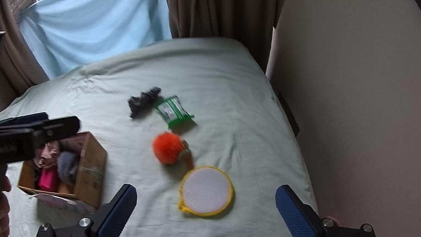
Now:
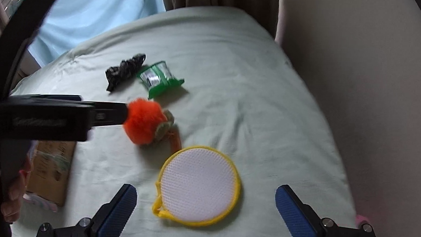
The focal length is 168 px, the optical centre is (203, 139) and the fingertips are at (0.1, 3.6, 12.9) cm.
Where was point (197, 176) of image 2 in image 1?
[206, 185]
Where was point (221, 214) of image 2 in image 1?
[221, 208]
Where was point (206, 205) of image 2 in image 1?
[212, 203]
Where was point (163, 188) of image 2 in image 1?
[184, 193]
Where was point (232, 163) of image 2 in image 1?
[228, 177]
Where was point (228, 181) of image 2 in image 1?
[225, 188]
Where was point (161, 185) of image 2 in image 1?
[182, 191]
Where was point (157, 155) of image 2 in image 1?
[177, 171]
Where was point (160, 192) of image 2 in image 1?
[182, 196]
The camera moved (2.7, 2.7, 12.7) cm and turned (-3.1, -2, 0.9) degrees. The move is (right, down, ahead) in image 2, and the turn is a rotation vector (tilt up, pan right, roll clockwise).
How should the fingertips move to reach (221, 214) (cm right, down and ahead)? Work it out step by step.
In image 1: (221, 208)
Lens distortion: small
Corrected for the turn = (221, 208) rotated by (3.1, 2, -0.9) degrees = (228, 198)
Shift in y = 198 − 214 = -16 px
Pixels from centre = 198 − 139 = 59 px
Depth = (focal length × move down − pixels from centre × move ahead) / shift = (168 × 2.7 − 59 × 12.7) / (-16) = (453.6 − 749.3) / (-16) = -295.7 / (-16) = 18.5 cm
Right of the camera ≈ 2.1 cm
Down from the camera ≈ 8.8 cm
From the fingertips = (right, down, depth) − fingertips = (2.1, 8.8, 18.5) − (0.1, 3.6, 12.9) = (2.0, 5.2, 5.6) cm
If I closed now, would that point be between the fingertips? no
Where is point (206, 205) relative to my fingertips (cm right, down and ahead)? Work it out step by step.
In image 1: (212, 203)
Lens distortion: small
Corrected for the turn = (212, 203) rotated by (3.1, 2, -0.9) degrees = (219, 193)
Shift in x = 219 − 206 = 13 px
Pixels from centre = 219 − 203 = 16 px
Depth = (focal length × move right − pixels from centre × move ahead) / shift = (168 × 2.7 − 16 × 12.7) / 13 = (453.6 − 203.2) / 13 = 250.4 / 13 = 19.3 cm
Right of the camera ≈ 0.4 cm
Down from the camera ≈ 8.0 cm
From the fingertips = (right, down, depth) − fingertips = (0.4, 8.0, 19.3) − (0.1, 3.6, 12.9) = (0.3, 4.4, 6.4) cm
If I closed now, would that point be between the fingertips? no
